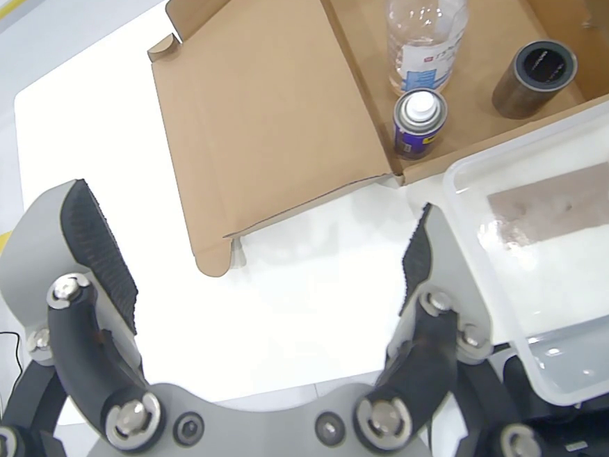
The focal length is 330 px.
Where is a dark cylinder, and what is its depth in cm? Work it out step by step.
Location: (543, 67)
Edges: (514, 58), (550, 98)
Apparent size = √((550 - 514)² + (98 - 58)²) = 54 px
Actual size ≈ 4.7 cm
Distance = focal length × actual size / apparent size = 330 × 4.7 / 54 = 28.7 cm
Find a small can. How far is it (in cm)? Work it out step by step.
Location: (420, 113)
Edges: (393, 124), (443, 124)
Apparent size = 443 - 393 = 50 px
Actual size ≈ 4.1 cm
Distance = focal length × actual size / apparent size = 330 × 4.1 / 50 = 27.1 cm
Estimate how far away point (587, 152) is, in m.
0.319
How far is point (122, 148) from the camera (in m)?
0.517
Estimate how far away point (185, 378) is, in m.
0.432
